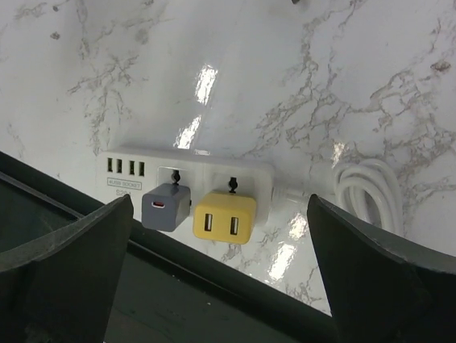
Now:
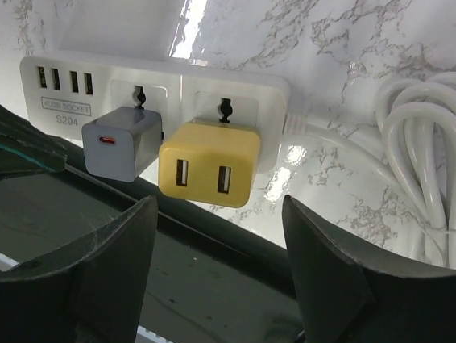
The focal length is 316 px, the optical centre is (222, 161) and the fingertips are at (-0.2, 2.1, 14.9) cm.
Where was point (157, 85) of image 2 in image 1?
[188, 169]
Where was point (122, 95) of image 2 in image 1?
[164, 176]
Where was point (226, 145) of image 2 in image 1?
[235, 204]
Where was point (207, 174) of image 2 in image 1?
[223, 222]
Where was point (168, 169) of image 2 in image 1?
[200, 220]
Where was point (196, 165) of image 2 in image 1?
[217, 216]
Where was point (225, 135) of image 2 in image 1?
[233, 199]
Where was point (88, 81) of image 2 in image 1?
[141, 167]
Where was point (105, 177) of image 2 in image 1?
[155, 229]
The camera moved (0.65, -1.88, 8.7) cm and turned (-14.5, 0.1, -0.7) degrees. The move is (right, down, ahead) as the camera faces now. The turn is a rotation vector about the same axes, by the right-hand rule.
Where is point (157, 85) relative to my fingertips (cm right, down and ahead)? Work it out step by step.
Match in image 1: (188, 169)
Lens distortion: small
Corrected for the turn = (188, 169) rotated by (14.5, -0.1, 0.7) degrees = (187, 87)
Disparity in x = 187 - 157 = 30 px
Pixels from centre = 187 - 222 = -35 px
Depth = (focal length * move right - pixels from centre * move ahead) / disparity = (316 * 0.65 - (-35) * 8.7) / 30 = (205.4 - (-304.5)) / 30 = 509.9 / 30 = 17.0 cm
Right of the camera = (x - centre x) * depth / focal length = (157 - 222) * 17.0 / 316 = -3.5 cm
Down from the camera = (y - centre y) * depth / focal length = (85 - 161) * 17.0 / 316 = -4.1 cm
From the fingertips = (right, down, depth) - fingertips = (-3.5, -4.1, 17.0) - (-0.2, 2.1, 14.9) = (-3.3, -6.2, 2.1) cm
Between the fingers? no
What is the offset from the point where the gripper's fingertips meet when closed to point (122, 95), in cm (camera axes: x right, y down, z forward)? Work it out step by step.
Match in image 1: (164, 176)
Lens distortion: small
Corrected for the turn = (164, 176) rotated by (14.5, -0.1, 0.7) degrees = (163, 94)
Disparity in x = 163 - 122 = 41 px
Pixels from centre = 163 - 222 = -59 px
Depth = (focal length * move right - pixels from centre * move ahead) / disparity = (316 * 0.65 - (-59) * 8.7) / 41 = (205.4 - (-513.3)) / 41 = 718.7 / 41 = 17.5 cm
Right of the camera = (x - centre x) * depth / focal length = (122 - 222) * 17.5 / 316 = -5.5 cm
Down from the camera = (y - centre y) * depth / focal length = (95 - 161) * 17.5 / 316 = -3.7 cm
From the fingertips = (right, down, depth) - fingertips = (-5.5, -3.7, 17.5) - (-0.2, 2.1, 14.9) = (-5.3, -5.8, 2.6) cm
Between the fingers? no
